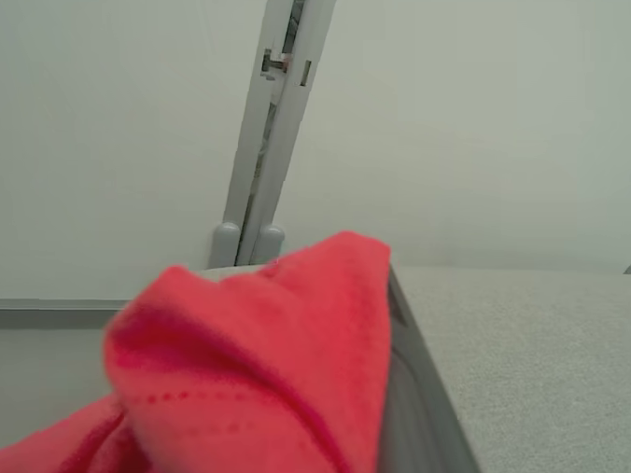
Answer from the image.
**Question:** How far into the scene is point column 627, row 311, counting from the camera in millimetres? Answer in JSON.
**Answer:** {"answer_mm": 554}

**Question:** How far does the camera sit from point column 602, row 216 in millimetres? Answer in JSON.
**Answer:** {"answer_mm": 946}

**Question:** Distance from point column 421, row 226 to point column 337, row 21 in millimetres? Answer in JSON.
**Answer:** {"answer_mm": 387}

